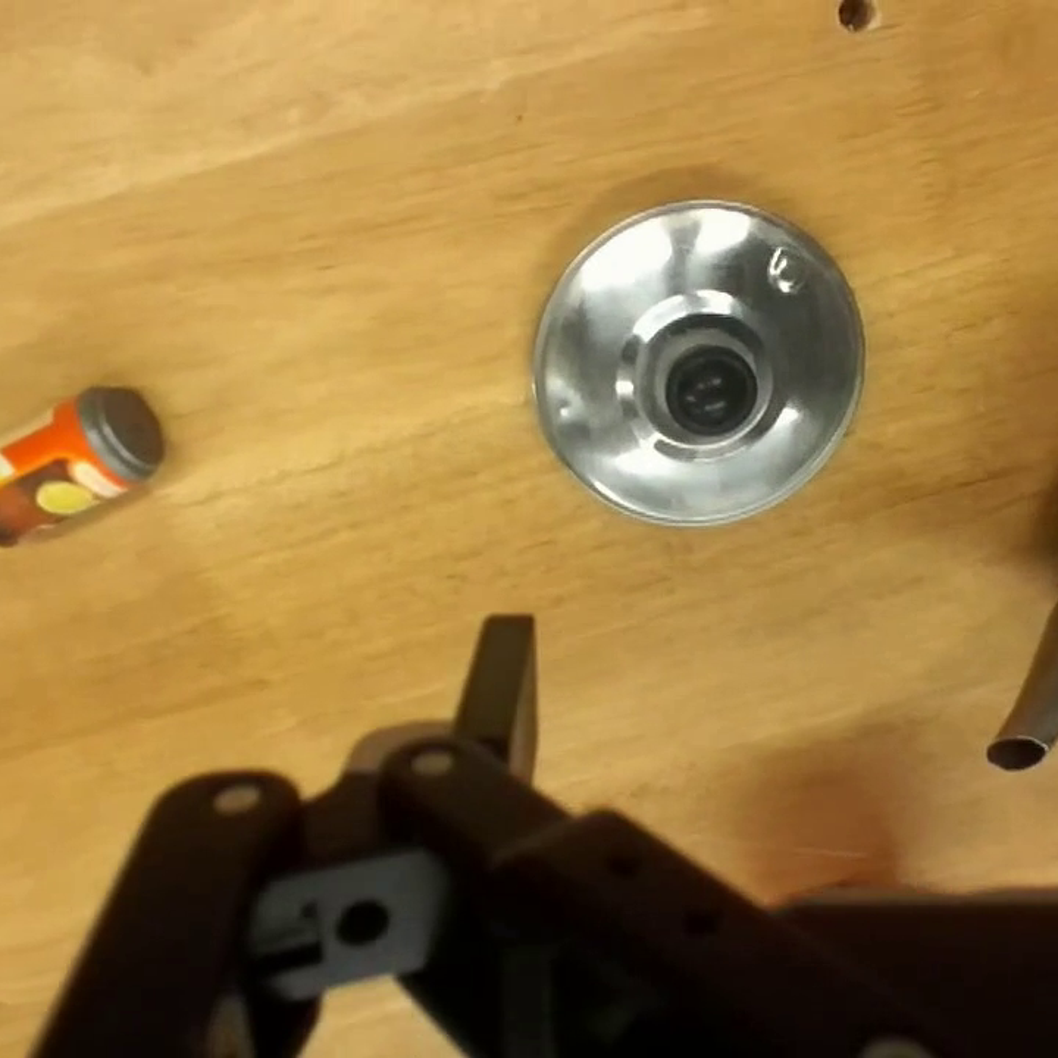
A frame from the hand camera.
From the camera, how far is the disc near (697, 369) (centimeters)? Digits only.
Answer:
29.2
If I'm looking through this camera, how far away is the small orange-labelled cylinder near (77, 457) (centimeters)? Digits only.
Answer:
28.4
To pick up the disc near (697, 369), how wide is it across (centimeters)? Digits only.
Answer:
9.4
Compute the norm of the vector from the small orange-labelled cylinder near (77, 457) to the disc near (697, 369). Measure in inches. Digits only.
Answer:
6.5
